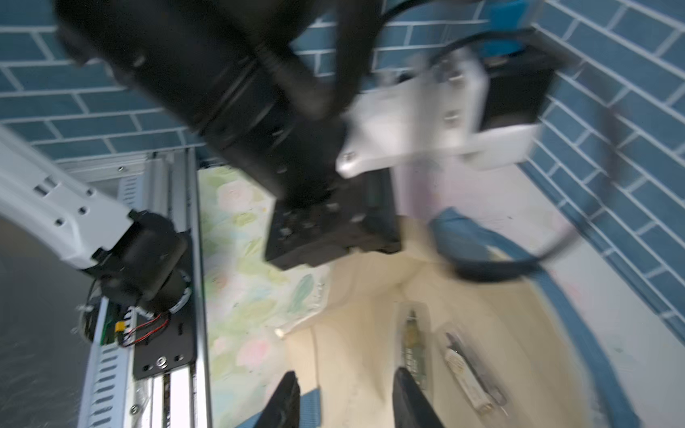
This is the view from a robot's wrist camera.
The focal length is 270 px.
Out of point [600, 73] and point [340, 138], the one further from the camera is point [600, 73].
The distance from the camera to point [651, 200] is 48.7 centimeters.
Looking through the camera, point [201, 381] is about 33.7 centimeters away.
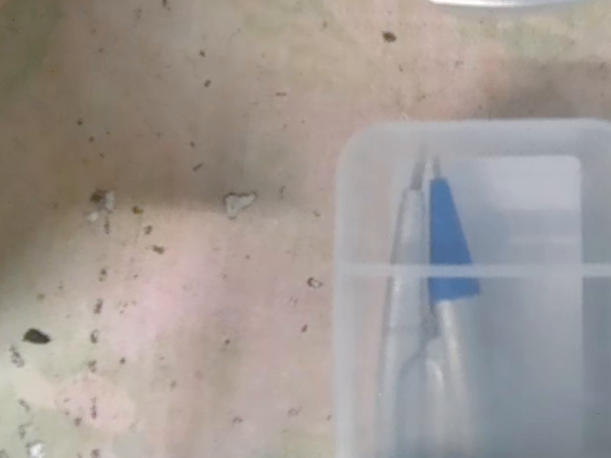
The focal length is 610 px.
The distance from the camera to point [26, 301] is 15.3 centimeters.
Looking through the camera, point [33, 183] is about 15.5 centimeters away.
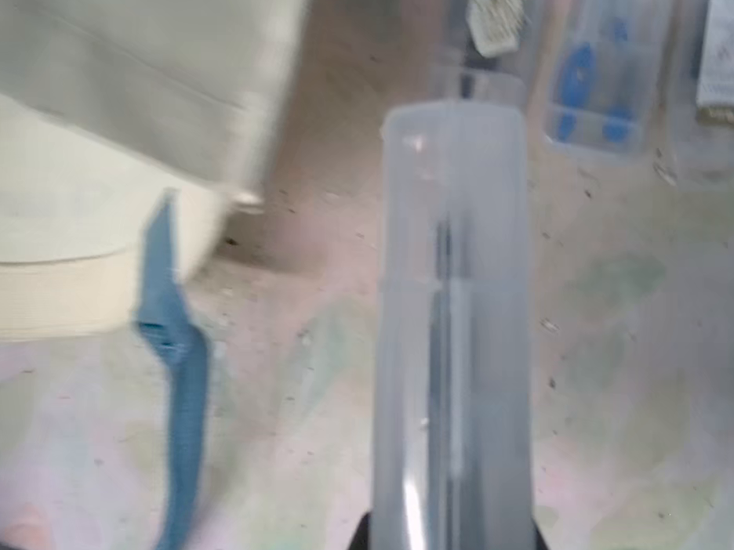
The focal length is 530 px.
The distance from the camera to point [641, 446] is 21.7 centimeters.
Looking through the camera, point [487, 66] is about 22.1 centimeters away.
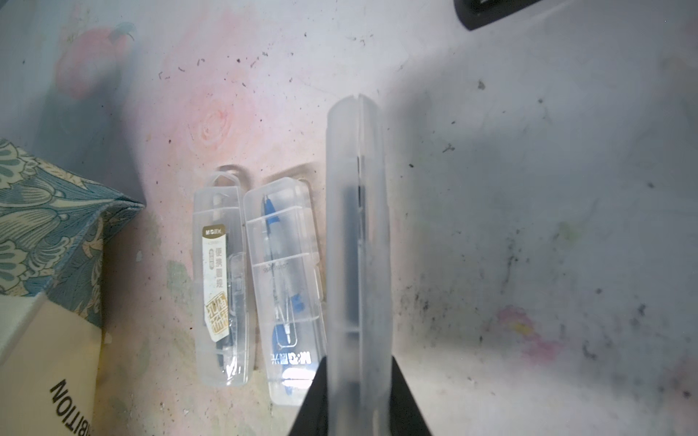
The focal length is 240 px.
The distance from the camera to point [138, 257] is 23.4 centimeters.
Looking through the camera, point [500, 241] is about 11.8 centimeters away.
